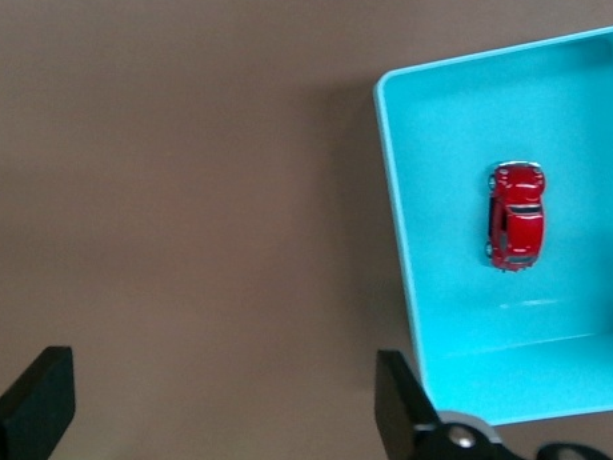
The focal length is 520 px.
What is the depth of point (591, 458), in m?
0.094
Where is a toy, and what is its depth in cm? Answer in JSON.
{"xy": [516, 215], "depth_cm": 47.3}
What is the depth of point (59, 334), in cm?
57.0
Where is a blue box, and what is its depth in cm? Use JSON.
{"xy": [577, 332], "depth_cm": 52.9}
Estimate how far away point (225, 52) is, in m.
0.498
